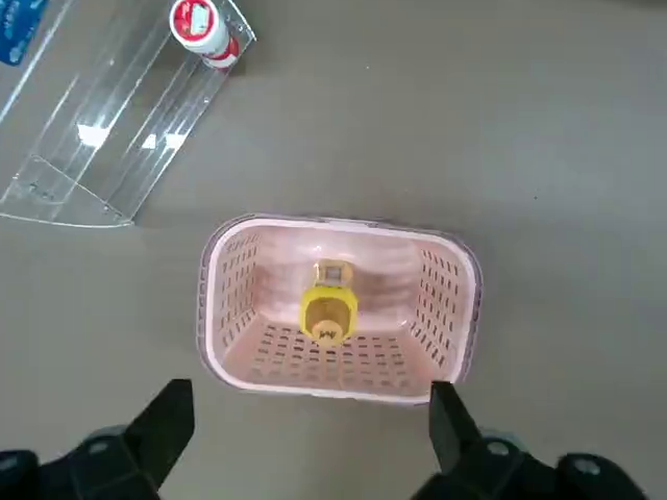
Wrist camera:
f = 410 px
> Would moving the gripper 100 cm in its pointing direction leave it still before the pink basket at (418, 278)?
No
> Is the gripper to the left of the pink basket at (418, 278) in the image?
Yes
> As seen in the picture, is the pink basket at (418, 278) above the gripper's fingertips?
Yes
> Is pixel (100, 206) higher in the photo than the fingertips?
Yes
